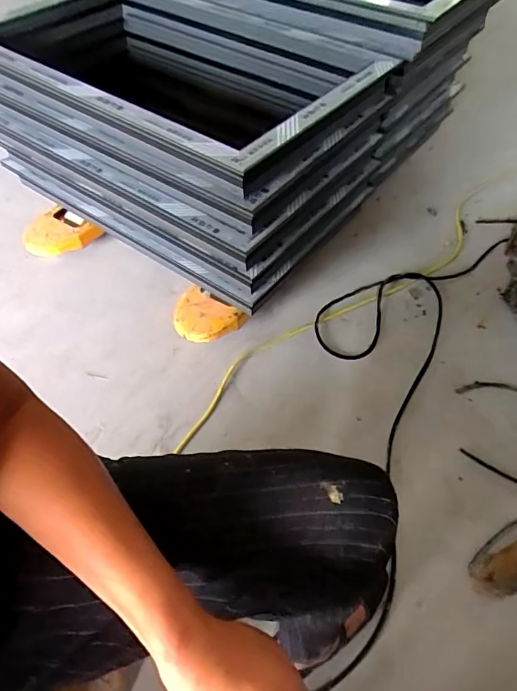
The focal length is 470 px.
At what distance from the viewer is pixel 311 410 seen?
3.385ft

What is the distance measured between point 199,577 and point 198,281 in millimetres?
803

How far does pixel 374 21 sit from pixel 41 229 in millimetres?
920

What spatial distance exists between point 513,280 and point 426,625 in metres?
0.890

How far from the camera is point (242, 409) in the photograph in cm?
104.2

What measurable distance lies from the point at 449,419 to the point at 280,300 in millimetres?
464

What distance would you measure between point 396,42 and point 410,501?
0.942 meters

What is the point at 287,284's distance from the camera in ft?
3.634

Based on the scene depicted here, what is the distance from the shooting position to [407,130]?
123.6 cm

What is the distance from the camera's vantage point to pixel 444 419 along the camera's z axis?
1.003m

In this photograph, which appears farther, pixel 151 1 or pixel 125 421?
pixel 151 1

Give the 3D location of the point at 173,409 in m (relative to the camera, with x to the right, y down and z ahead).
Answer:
(-0.191, 0.145, 1.061)

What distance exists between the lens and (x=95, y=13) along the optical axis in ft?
4.168

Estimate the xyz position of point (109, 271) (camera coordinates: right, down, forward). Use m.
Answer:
(-0.377, -0.186, 1.205)

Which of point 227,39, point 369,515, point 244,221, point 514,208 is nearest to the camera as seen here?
point 369,515

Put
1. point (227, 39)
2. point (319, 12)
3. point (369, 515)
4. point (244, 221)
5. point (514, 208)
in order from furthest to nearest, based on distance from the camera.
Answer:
point (514, 208) → point (227, 39) → point (319, 12) → point (244, 221) → point (369, 515)

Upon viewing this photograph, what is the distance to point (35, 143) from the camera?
43.21 inches

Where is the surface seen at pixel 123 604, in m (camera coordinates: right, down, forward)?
(-0.089, 0.170, 0.306)

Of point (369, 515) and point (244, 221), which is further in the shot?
point (244, 221)

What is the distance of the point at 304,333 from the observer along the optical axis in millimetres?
1131

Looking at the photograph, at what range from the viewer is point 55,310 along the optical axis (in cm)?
117.5

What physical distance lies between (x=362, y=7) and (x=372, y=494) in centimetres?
98.5

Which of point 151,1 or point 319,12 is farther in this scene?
point 151,1
